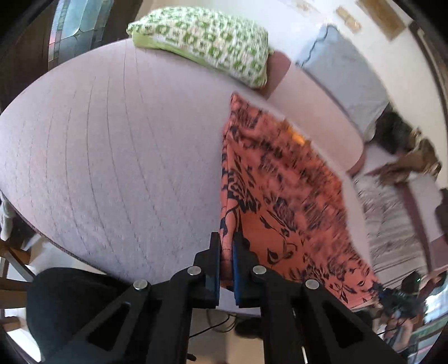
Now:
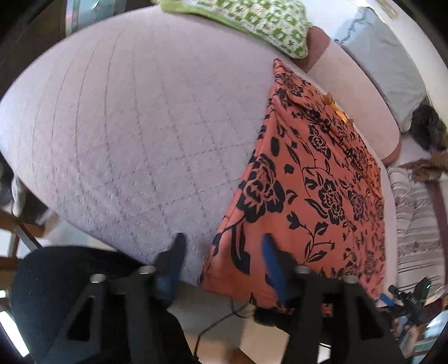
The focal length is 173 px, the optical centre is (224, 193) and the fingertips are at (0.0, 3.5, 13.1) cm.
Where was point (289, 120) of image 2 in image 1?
[241, 154]
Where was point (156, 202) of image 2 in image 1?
[132, 232]
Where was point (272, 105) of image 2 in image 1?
[226, 141]
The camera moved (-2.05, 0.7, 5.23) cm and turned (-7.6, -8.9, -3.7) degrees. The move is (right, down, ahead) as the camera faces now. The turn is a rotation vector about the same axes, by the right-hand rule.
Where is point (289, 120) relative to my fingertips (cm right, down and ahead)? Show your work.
In image 1: (241, 154)
Lens distortion: too large to triangulate
Estimated depth ≈ 23.8 cm
Right of the camera ≈ 10.0 cm
Down from the camera ≈ -11.3 cm
From the fingertips = (right, down, depth) - fingertips = (10.0, -11.3, 23.8) - (0.0, 3.5, 13.1) = (10.0, -14.8, 10.7) cm
Between the fingers? no
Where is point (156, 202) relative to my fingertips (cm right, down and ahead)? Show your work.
In image 1: (132, 232)
Lens distortion: too large to triangulate
Estimated depth ≈ 13.9 cm
Right of the camera ≈ -5.8 cm
Down from the camera ≈ 0.8 cm
From the fingertips = (right, down, depth) - fingertips = (-5.8, 0.8, 13.9) - (0.0, 3.5, 13.1) = (-5.8, -2.7, 0.8) cm
Between the fingers? no
